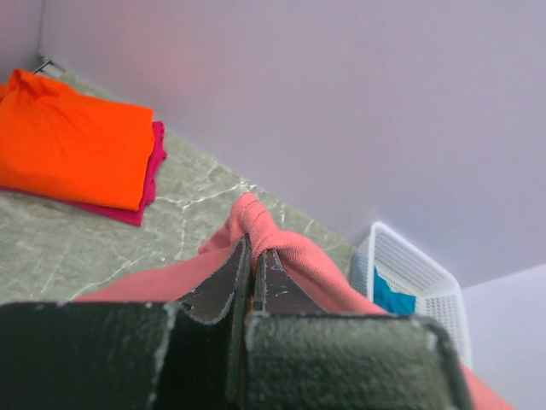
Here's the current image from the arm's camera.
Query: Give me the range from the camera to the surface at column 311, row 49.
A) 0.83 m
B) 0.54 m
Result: B
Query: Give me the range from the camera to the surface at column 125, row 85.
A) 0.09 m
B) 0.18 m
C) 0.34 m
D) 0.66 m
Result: D
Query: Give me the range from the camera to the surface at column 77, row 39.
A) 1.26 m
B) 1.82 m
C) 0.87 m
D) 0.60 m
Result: D
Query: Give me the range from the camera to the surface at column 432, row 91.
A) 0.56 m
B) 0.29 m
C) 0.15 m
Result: A
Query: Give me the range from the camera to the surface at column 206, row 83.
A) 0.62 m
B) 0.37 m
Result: A
